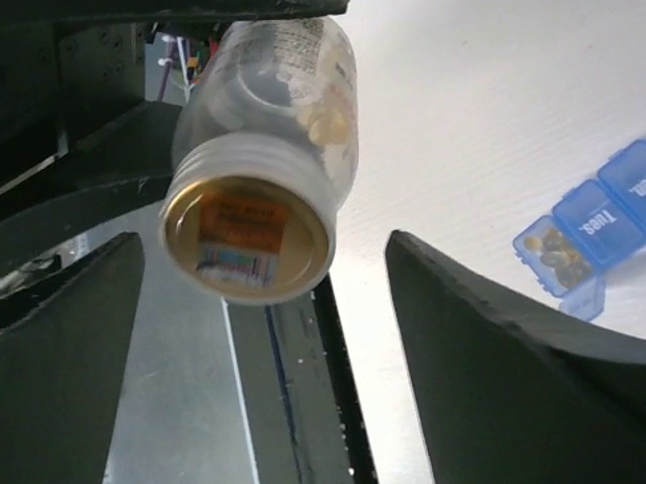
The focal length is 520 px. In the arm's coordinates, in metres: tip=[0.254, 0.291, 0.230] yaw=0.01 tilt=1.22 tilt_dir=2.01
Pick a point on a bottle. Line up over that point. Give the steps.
Bottle: at (265, 149)
Where the gripper would land: (540, 244)
Error right in the picture ≈ 0.031 m (as if seen from straight overhead; perspective puts the point's pixel left of the landing spot)
Error up in the picture ≈ 0.019 m
Picture right, in the arm's axes = (cos(yaw), sin(yaw)) = (cos(0.01), sin(0.01)) = (1.000, 0.010)
Picture up, in the arm's axes = (-sin(yaw), cos(yaw)) = (-0.010, 1.000)
Move = error right × picture right + error up × picture up = 0.031 × (1.000, 0.010) + 0.019 × (-0.010, 1.000) = (0.031, 0.019) m
Target = tip + move = (0.254, 0.291) + (0.031, 0.019) = (0.285, 0.310) m
Length of the move = √(0.031² + 0.019²) = 0.036 m
Lined up to begin with (within 0.02 m)? 0.036 ≥ 0.02, so no
